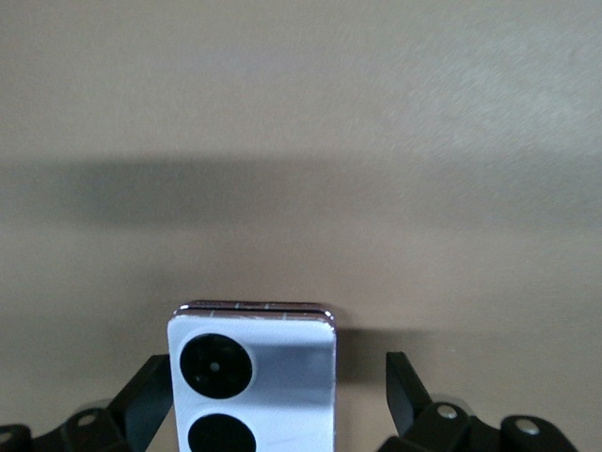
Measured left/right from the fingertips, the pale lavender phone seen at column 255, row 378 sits 0.9 centimetres left.
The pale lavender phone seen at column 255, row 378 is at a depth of 15.1 centimetres.
